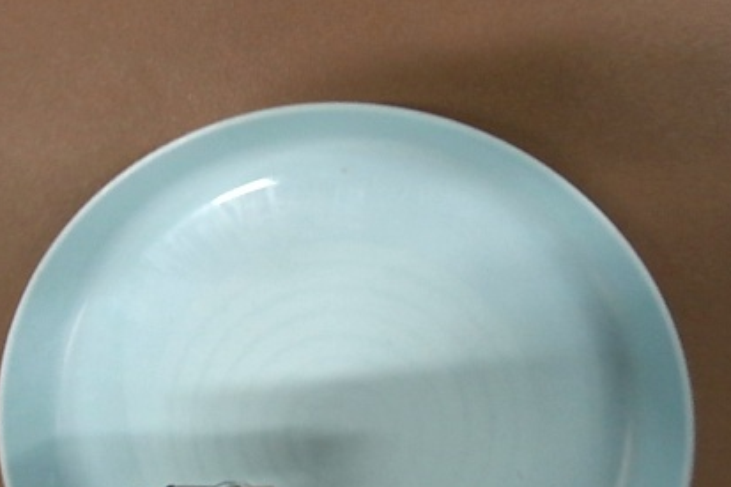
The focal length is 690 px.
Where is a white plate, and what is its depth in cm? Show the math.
Location: (333, 301)
Edge pixels: (17, 315), (686, 380)
Span in the image = √((686 - 17)² + (380 - 315)²) = 672 px
Real span ≈ 17.3 cm
Distance from the camera = focal length × real span / span in the image = 690 × 17.3 / 672 = 17.8 cm
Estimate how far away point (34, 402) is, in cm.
18.9
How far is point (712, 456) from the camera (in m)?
0.198
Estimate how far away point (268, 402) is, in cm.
19.6
